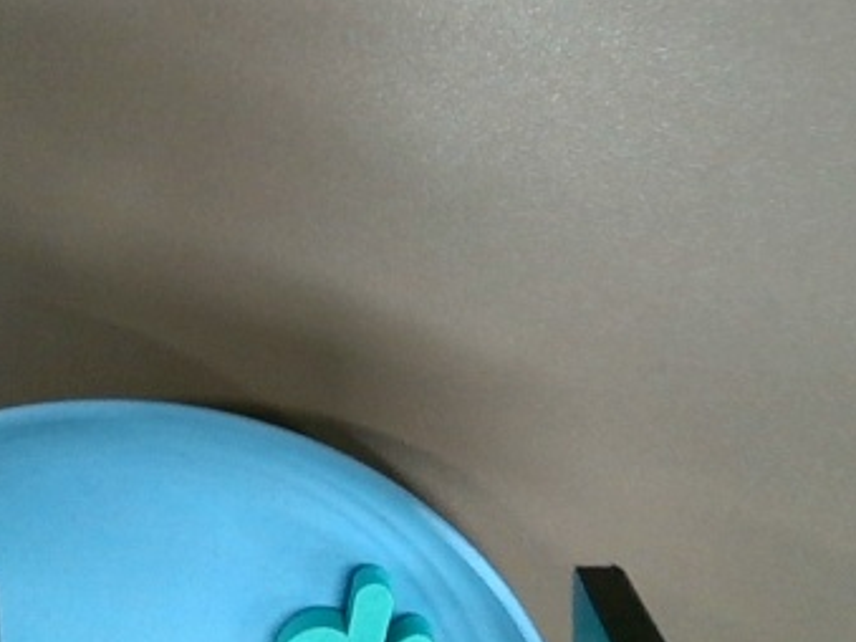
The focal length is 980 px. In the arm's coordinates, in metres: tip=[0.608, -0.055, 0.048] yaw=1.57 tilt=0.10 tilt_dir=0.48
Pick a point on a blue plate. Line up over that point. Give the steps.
Blue plate: at (152, 539)
Spot straight below the gripper: (288, 470)
Error right in the picture ≈ -0.031 m
Error up in the picture ≈ -0.019 m
Picture right, in the arm's axes = (cos(yaw), sin(yaw)) = (cos(1.57), sin(1.57)) = (0.001, 1.000)
Picture up, in the arm's axes = (-sin(yaw), cos(yaw)) = (-1.000, 0.001)
Move = error right * picture right + error up * picture up = -0.031 * (0.001, 1.000) + (-0.019) * (-1.000, 0.001) = (0.019, -0.031) m
Target = tip + move = (0.608, -0.055) + (0.019, -0.031) = (0.627, -0.086) m
Distance to move = sqrt(0.019^2 + (-0.031)^2) = 0.036 m
Already lined up (within 0.02 m)? 0.036 >= 0.02, so no
